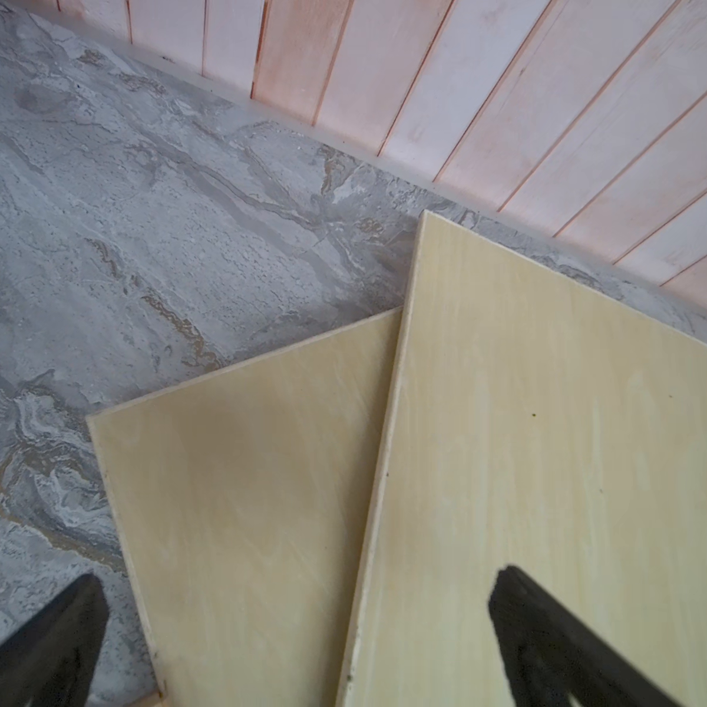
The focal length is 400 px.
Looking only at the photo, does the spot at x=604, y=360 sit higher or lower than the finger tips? Higher.
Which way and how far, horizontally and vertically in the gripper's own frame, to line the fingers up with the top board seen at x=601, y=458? 6.7 in to the right, 2.3 in down.
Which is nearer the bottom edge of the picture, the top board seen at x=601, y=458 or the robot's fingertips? The robot's fingertips.
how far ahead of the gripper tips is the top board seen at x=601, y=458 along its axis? 4.5 in.
